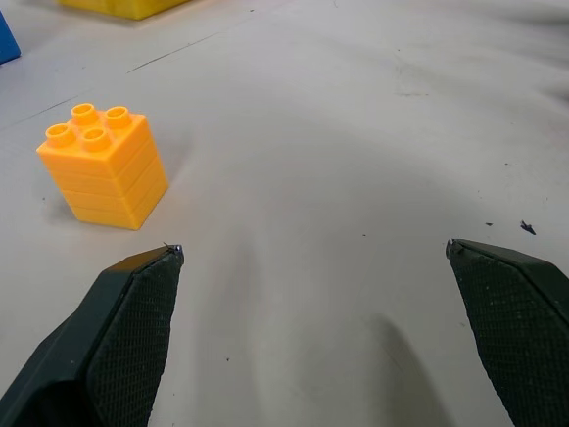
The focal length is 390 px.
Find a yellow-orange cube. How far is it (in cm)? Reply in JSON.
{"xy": [103, 167], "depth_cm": 13.4}
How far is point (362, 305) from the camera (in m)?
0.127
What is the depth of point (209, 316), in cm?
12.7
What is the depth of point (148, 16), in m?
0.332
